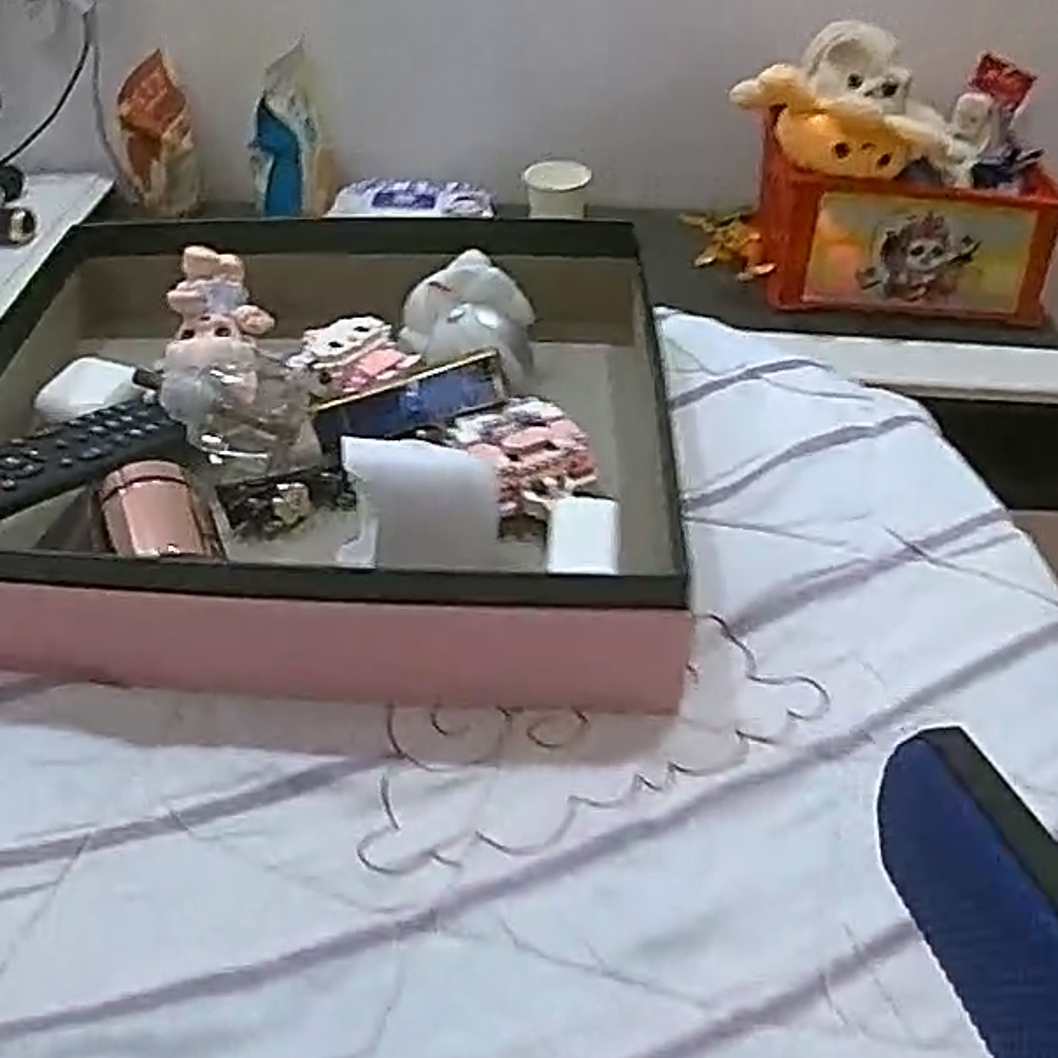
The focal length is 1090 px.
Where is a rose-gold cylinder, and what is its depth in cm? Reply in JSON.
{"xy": [155, 507], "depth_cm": 36.3}
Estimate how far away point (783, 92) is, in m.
1.004
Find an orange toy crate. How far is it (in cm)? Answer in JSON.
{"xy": [906, 228], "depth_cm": 104.7}
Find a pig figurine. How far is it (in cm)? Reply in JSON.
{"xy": [207, 318], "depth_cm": 46.6}
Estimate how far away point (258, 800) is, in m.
0.318
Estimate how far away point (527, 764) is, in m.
0.326
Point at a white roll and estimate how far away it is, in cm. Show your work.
Location: (421, 504)
Edge pixels: (356, 503), (499, 507)
Apparent span = √((499 - 356)² + (507 - 503)²) = 143 px
True span ≈ 4.8 cm
Distance = focal length × true span / apparent span = 1090 × 4.8 / 143 = 36.6 cm
